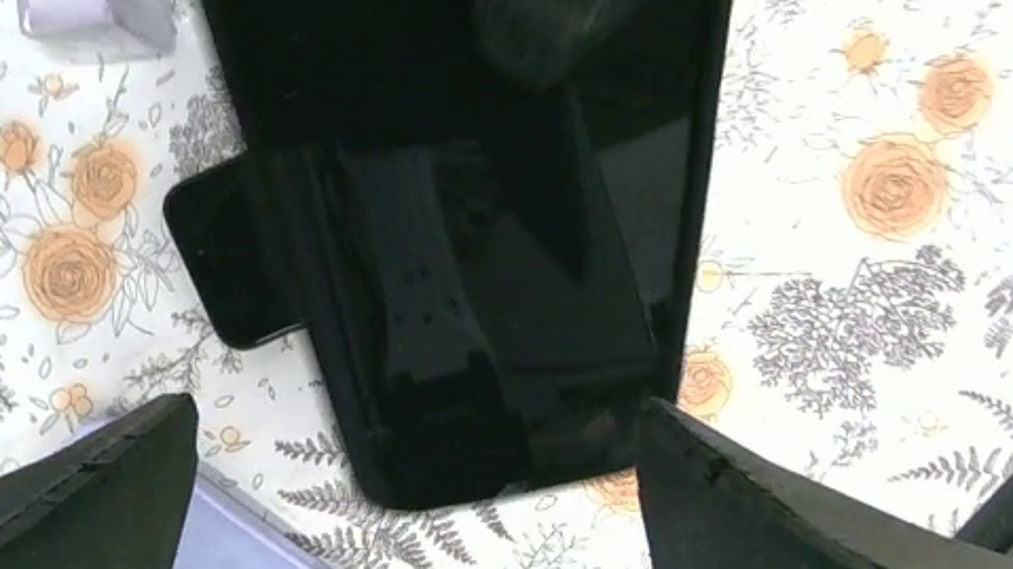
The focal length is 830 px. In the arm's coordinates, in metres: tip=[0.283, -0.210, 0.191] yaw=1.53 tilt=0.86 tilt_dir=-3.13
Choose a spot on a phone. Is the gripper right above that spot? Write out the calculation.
Phone: pixel (481, 240)
Where the gripper would land: (413, 408)
Gap right in the picture ≈ 0.012 m
Gap up in the picture ≈ 0.032 m
Picture right, in the arm's axes = (cos(yaw), sin(yaw)) = (cos(1.53), sin(1.53)) = (0.041, 0.999)
Picture up, in the arm's axes = (-sin(yaw), cos(yaw)) = (-0.999, 0.041)
Move = gap right × picture right + gap up × picture up = 0.012 × (0.041, 0.999) + 0.032 × (-0.999, 0.041) = (-0.031, 0.013) m
Goal = tip + move = (0.283, -0.210) + (-0.031, 0.013) = (0.252, -0.197) m
Distance to move = √((-0.031)² + 0.013²) = 0.034 m
Lined up (within 0.02 m)? 0.034 ≥ 0.02, so no
